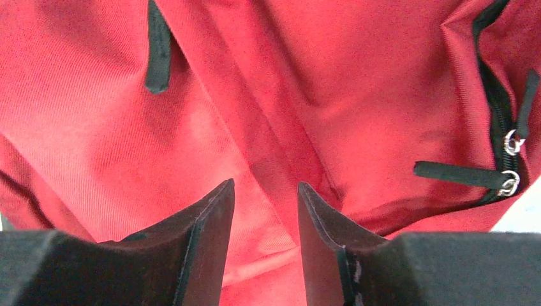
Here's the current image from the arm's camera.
the spot at (128, 83) z-depth = 15.1 cm.
camera depth of the spot at (153, 116) = 16.2 cm.
the spot at (47, 268) distance from lens = 3.3 cm.
viewer distance to the spot at (303, 164) = 20.0 cm.
the spot at (131, 225) range from camera = 17.2 cm.
sensor-to-spot at (266, 64) distance = 18.0 cm.
